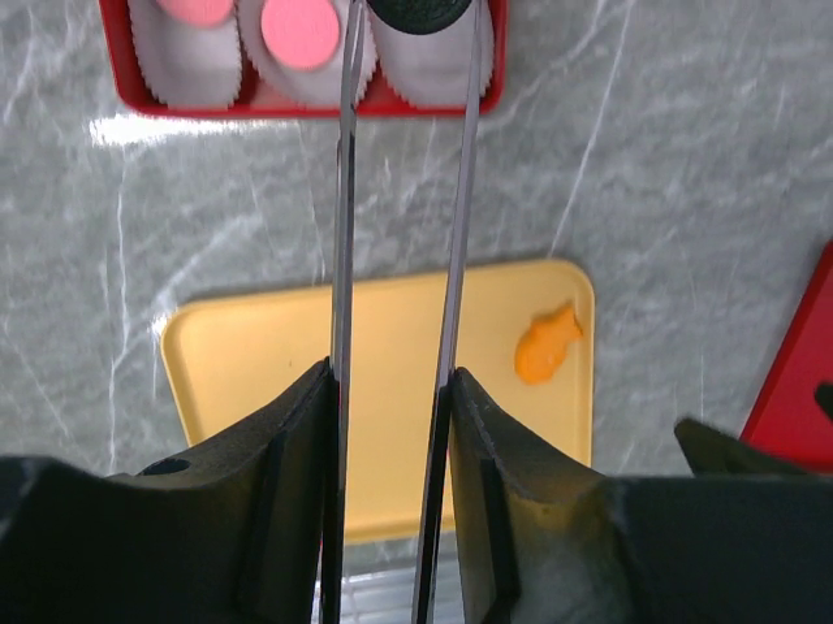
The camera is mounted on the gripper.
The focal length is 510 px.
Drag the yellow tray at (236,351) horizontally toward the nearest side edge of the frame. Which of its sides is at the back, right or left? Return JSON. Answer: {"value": "right"}
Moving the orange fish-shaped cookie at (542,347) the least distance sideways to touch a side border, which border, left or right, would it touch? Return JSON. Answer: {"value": "right"}
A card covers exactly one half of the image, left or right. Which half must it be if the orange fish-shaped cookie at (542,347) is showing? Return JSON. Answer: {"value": "left"}
